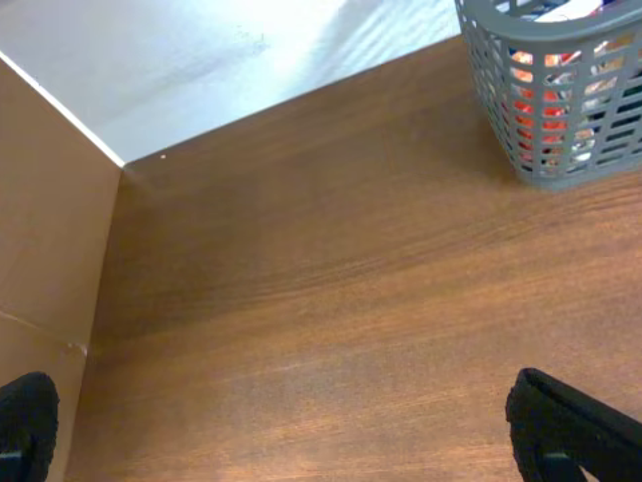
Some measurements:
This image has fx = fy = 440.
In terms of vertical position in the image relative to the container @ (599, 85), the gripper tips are further down.
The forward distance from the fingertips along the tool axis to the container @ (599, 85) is 350 mm.
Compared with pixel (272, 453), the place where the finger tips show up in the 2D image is higher.
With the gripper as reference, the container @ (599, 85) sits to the right.
